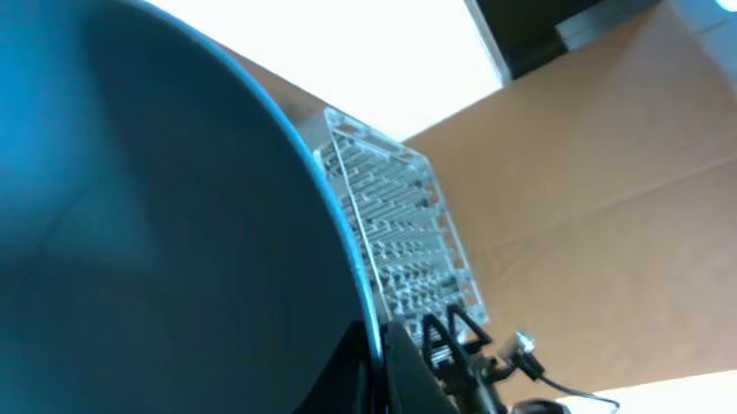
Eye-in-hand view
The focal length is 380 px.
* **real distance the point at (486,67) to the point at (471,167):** 28.6 cm
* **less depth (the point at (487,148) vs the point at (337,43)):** The point at (337,43)
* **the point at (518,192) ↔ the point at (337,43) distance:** 65.0 cm
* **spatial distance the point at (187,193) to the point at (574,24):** 118.4 cm
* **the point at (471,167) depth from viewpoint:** 112.7 cm
